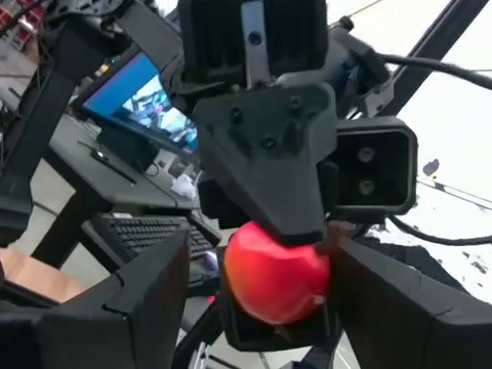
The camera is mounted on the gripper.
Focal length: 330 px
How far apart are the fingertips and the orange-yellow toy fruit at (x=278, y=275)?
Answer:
About 1.6 centimetres.
